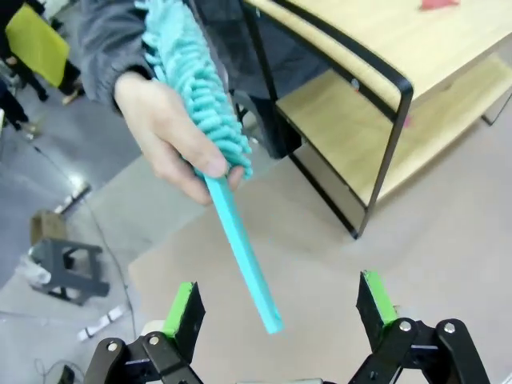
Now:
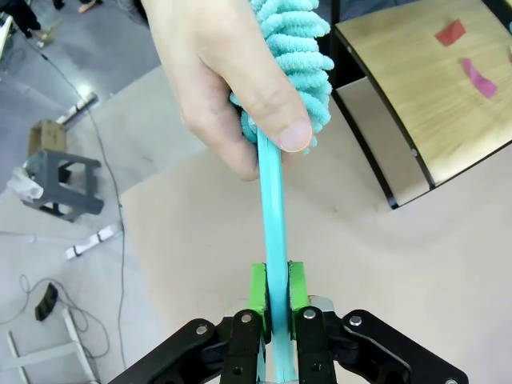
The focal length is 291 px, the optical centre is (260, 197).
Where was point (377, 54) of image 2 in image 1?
[308, 119]
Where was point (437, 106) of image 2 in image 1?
[359, 147]
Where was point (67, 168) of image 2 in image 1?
[70, 255]
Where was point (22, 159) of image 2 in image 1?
[25, 248]
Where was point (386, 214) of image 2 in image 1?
[350, 244]
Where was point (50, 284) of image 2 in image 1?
[66, 366]
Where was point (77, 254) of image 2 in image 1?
[89, 336]
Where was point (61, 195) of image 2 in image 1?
[68, 280]
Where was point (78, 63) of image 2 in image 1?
[69, 154]
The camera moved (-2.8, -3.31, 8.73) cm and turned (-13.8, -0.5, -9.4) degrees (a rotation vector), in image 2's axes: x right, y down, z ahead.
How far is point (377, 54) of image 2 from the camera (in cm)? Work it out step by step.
In image 1: (308, 119)
Lens distortion: too large to triangulate
Estimated depth ≈ 25.5 cm
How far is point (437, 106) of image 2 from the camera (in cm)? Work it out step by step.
In image 1: (359, 147)
Lens distortion: too large to triangulate
Estimated depth ≈ 23.5 cm
